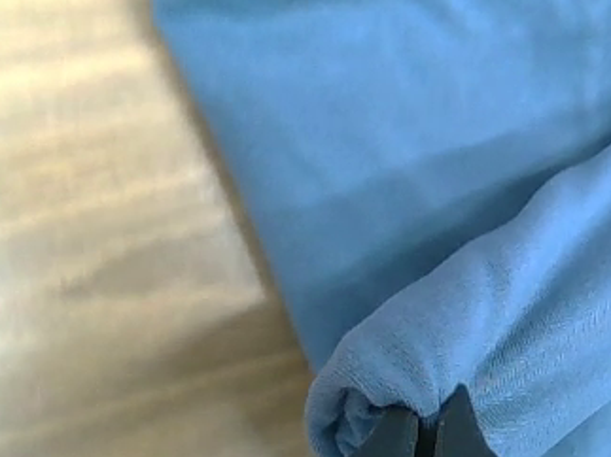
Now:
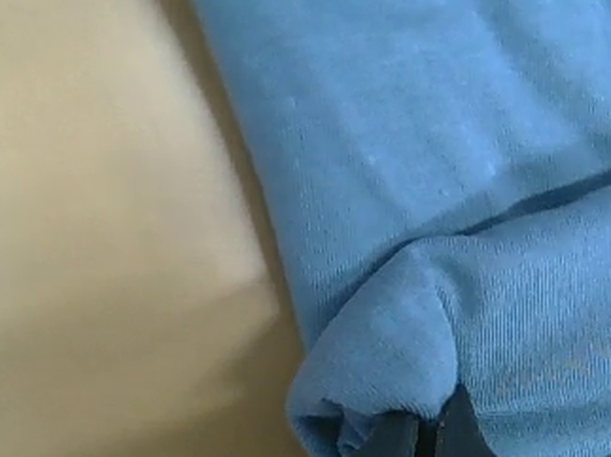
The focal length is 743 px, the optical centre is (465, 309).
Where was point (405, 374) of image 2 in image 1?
moved
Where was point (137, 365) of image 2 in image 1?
out of view
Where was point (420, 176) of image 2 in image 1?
out of view
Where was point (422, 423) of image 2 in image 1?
on the gripper
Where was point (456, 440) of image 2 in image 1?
on the gripper
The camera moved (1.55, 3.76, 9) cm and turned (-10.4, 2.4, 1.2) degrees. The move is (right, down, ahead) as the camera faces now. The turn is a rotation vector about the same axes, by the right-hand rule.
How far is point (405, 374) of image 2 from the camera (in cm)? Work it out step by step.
Same point in image 1: it moved, so can't triangulate
Depth ~ 12.9 cm
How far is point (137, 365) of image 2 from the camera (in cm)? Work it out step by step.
Same point in image 1: out of view, so can't triangulate
Depth ~ 12.9 cm
